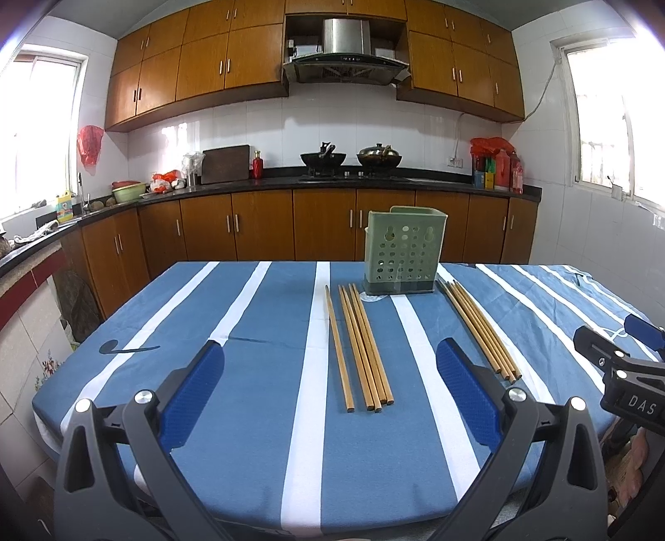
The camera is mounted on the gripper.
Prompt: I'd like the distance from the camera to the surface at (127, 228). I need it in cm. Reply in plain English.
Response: Looking through the camera, the surface at (127, 228) is about 125.7 cm away.

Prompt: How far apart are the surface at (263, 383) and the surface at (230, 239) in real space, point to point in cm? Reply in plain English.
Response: The Euclidean distance from the surface at (263, 383) to the surface at (230, 239) measures 140.1 cm.

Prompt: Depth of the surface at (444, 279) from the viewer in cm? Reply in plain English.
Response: The distance between the lens and the surface at (444, 279) is 48.1 cm.

